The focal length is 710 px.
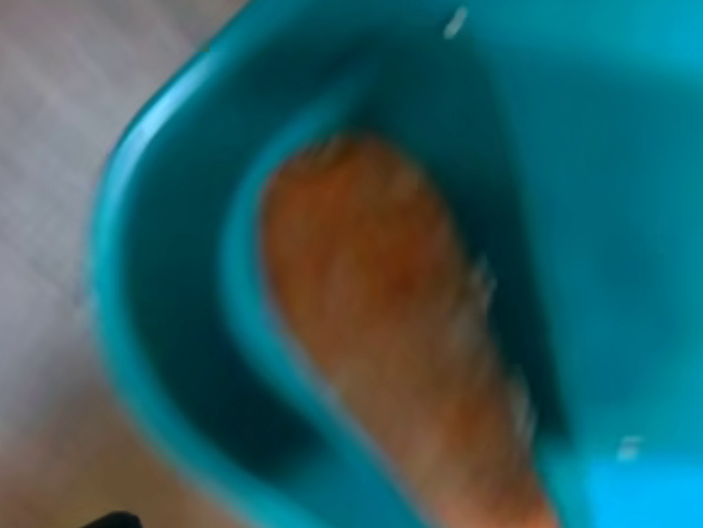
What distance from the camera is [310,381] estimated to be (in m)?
0.134

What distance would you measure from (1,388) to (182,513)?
1.76 inches

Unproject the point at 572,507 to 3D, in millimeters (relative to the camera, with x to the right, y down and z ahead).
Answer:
(47, 52, 142)

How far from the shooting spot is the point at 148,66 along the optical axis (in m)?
0.113

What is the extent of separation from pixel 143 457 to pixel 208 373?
38 mm

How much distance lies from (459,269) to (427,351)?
0.044 ft

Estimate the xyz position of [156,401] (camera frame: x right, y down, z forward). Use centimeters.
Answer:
(-3.2, 2.3, 12.5)

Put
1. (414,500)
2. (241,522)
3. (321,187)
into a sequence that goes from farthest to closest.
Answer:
(241,522)
(414,500)
(321,187)

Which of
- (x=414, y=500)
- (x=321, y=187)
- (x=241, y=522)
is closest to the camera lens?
(x=321, y=187)

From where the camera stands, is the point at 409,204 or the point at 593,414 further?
the point at 593,414

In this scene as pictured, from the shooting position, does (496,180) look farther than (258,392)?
No

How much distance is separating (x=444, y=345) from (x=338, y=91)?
0.133 ft

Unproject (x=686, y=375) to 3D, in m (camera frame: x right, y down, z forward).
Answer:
(0.062, 0.021, 0.121)

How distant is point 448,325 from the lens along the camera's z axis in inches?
4.17

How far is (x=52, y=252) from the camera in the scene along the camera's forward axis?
132 mm

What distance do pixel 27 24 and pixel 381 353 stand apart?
0.069m

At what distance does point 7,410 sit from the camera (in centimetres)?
15.3

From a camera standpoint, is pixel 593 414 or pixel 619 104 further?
pixel 593 414

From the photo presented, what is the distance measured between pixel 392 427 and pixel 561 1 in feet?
0.226

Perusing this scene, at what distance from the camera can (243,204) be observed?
116 mm

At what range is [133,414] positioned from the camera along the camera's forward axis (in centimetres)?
14.8

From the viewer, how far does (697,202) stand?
0.105m

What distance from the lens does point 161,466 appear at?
0.155m
